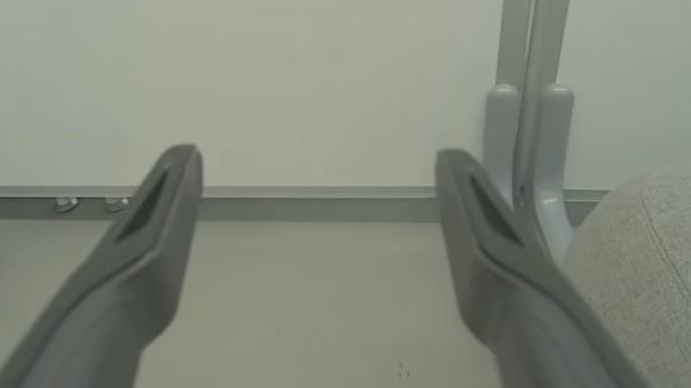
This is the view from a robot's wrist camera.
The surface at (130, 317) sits eighty-one millimetres from the camera.
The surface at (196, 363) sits seven hundred twelve millimetres from the camera.
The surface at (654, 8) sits six hundred eighty-four millimetres from the camera.
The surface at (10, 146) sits eight hundred thirty-three millimetres from the camera.
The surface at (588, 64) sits seven hundred twenty-nine millimetres from the camera.
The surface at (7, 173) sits eight hundred sixty-three millimetres from the camera.
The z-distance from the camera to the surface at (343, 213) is nine hundred nine millimetres.
